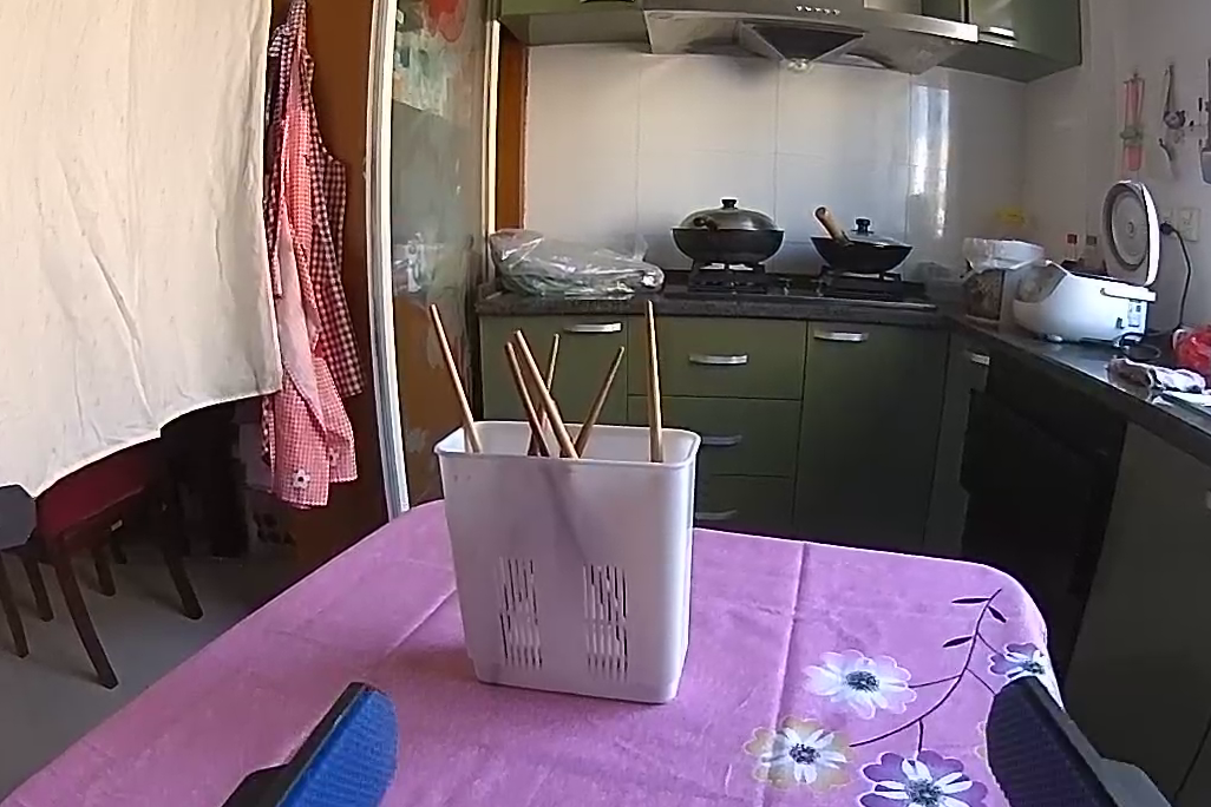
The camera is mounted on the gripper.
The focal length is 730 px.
Compared to 0.06 m, is the white holder wider? (Y/N) Y
